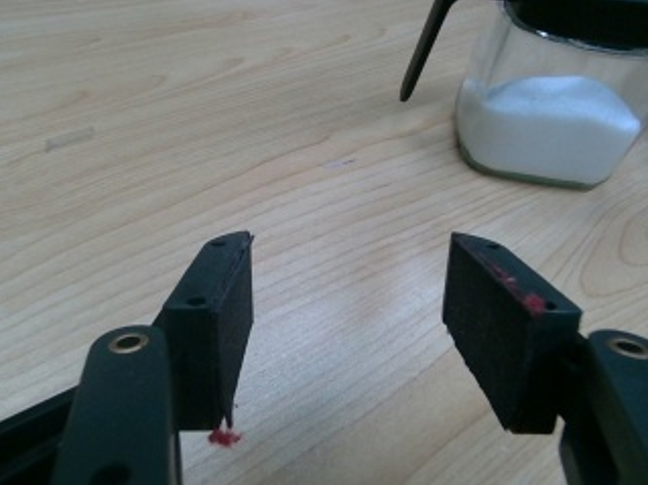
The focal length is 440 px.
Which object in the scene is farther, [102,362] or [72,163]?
[72,163]

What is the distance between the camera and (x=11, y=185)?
0.176 meters

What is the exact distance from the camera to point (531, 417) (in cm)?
7.4

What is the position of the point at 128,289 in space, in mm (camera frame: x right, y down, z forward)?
(-67, 16, 149)

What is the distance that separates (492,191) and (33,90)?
23.8cm

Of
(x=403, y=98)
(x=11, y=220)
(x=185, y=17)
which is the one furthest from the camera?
(x=185, y=17)

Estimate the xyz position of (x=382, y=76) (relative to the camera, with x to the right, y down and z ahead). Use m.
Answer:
(0.036, -0.103, 0.273)

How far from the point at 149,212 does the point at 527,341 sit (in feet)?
0.486

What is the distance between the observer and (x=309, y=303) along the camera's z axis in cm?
15.3

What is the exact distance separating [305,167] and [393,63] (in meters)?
0.126

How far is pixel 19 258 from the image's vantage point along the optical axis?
0.152 metres

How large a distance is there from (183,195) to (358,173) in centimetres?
7.9

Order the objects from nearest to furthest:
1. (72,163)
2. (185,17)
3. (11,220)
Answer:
(11,220) < (72,163) < (185,17)

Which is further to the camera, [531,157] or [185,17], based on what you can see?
[185,17]

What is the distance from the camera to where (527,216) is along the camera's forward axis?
19.6cm

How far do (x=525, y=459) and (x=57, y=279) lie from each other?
15.7 centimetres

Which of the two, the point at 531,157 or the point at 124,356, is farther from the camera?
the point at 531,157

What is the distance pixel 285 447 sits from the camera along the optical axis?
0.393 feet

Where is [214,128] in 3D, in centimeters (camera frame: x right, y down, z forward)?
(-5.5, -5.7, 21.7)

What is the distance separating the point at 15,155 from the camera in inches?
7.42

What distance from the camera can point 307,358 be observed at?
0.139 m

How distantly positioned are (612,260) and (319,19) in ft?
0.830

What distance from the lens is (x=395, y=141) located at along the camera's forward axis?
8.90 inches
